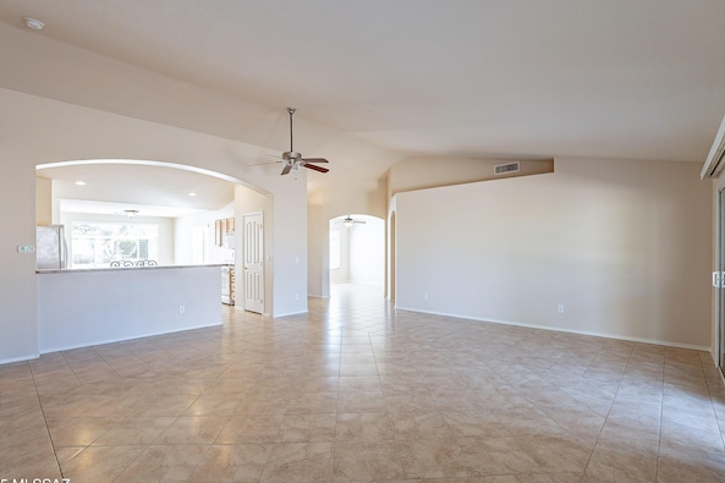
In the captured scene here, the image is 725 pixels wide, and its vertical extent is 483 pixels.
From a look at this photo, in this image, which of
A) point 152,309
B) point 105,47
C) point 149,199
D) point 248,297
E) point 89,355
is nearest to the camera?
point 105,47

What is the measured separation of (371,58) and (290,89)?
1460 millimetres

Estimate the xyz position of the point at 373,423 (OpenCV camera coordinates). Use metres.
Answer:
(0.08, 1.39, 2.79)

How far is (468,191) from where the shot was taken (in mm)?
7115

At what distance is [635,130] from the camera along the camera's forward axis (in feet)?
13.3

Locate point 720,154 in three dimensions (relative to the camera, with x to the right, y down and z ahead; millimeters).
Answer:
(2723, -658, 2876)

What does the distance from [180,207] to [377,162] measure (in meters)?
5.68

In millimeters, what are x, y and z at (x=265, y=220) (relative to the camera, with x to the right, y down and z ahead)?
(-1886, -400, 7144)

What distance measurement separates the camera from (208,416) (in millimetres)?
2889

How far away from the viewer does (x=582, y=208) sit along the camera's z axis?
5.81 metres

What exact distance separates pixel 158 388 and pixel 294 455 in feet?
6.23

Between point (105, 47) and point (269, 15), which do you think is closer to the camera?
point (269, 15)

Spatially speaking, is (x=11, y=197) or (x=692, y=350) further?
(x=692, y=350)

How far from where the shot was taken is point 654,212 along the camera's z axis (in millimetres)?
5256

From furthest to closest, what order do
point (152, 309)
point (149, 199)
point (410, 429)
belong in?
point (149, 199), point (152, 309), point (410, 429)

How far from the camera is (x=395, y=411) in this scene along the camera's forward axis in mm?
3004

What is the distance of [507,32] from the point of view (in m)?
2.58

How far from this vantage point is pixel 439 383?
3644 millimetres

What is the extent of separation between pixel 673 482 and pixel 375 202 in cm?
859

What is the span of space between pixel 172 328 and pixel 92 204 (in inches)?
217

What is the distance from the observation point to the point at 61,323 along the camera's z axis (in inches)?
187

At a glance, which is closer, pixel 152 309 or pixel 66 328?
pixel 66 328

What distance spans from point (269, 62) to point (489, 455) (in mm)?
3822
